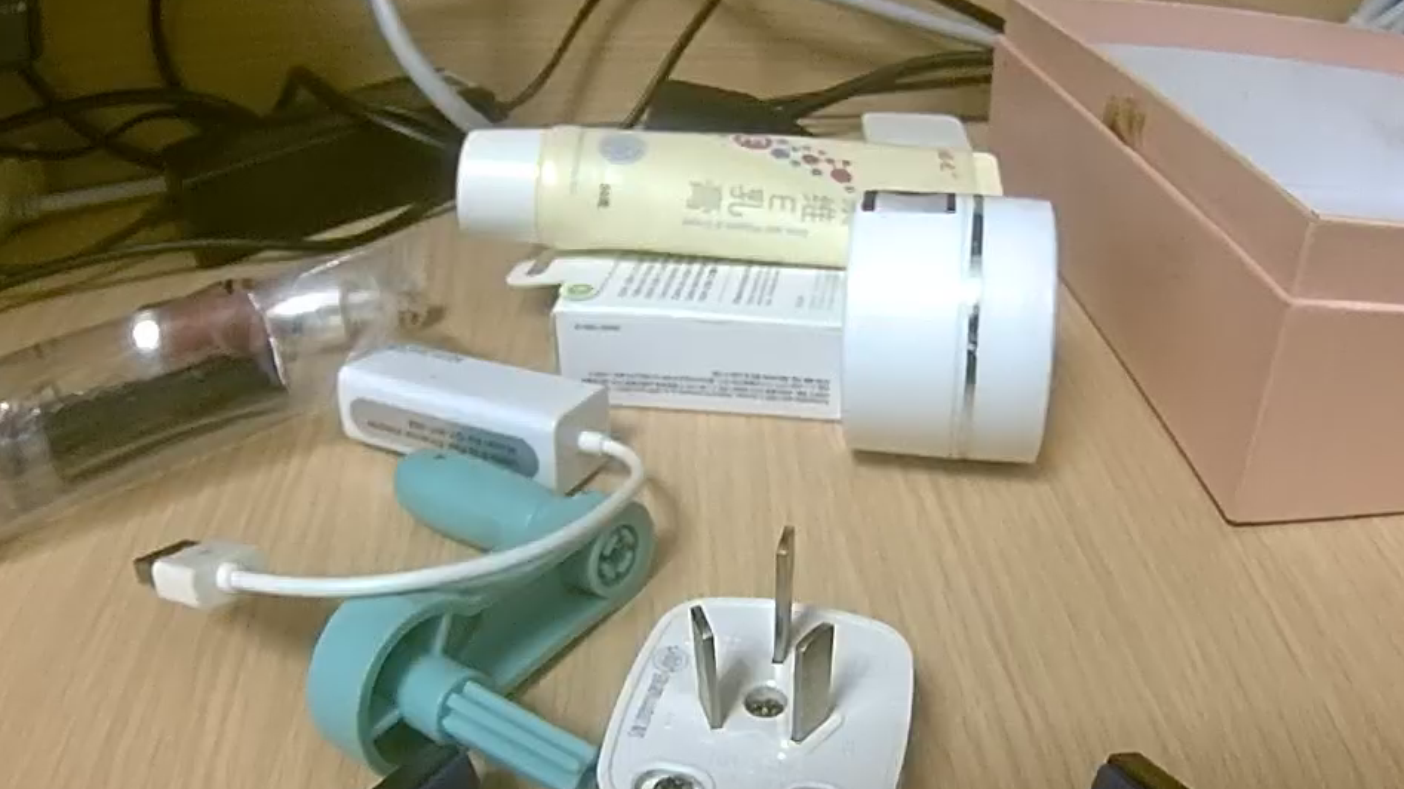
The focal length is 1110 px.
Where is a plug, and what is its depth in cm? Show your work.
Pixel: (747, 771)
Edges: (624, 683), (901, 769)
Span in the image = sqrt((901 - 624)^2 + (769 - 683)^2) = 290 px
Actual span: about 3.9 cm
Depth = focal length * actual span / span in the image = 1110 * 3.9 / 290 = 14.9 cm
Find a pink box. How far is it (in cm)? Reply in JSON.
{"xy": [1382, 276], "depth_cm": 17.8}
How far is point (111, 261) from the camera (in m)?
0.311
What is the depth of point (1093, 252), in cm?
27.1
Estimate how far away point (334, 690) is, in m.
0.147
